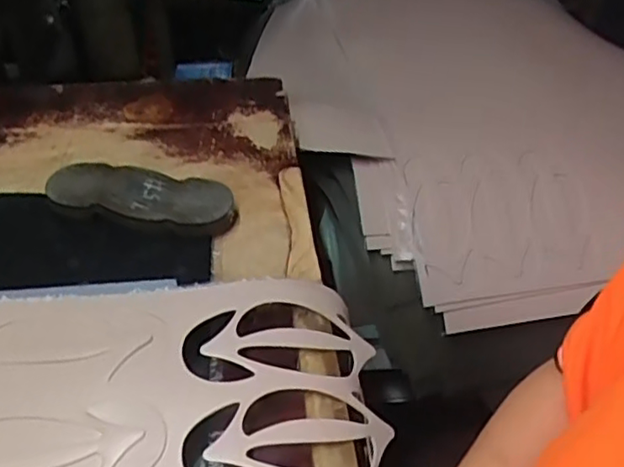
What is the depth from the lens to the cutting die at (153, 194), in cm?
67.8
